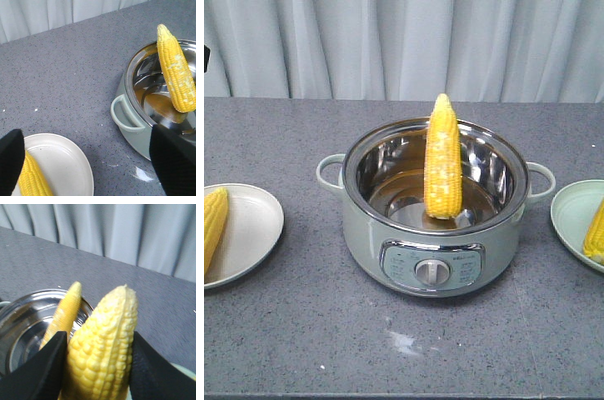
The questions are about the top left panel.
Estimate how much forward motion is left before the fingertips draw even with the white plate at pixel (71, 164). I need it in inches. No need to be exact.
approximately 8in
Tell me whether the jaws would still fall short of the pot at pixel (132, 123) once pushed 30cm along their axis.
nope
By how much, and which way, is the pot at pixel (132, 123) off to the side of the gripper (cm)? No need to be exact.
8cm right
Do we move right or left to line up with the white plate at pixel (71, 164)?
left
